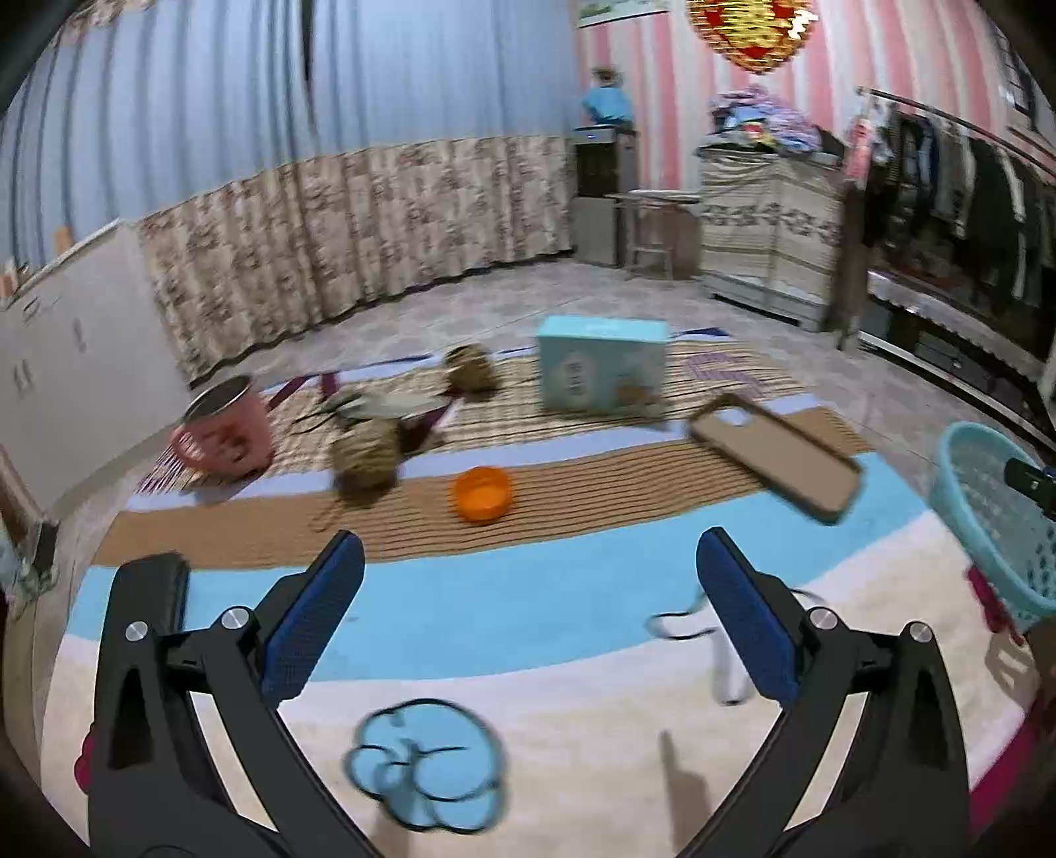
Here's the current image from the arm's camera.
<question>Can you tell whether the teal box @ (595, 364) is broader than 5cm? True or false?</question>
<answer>true</answer>
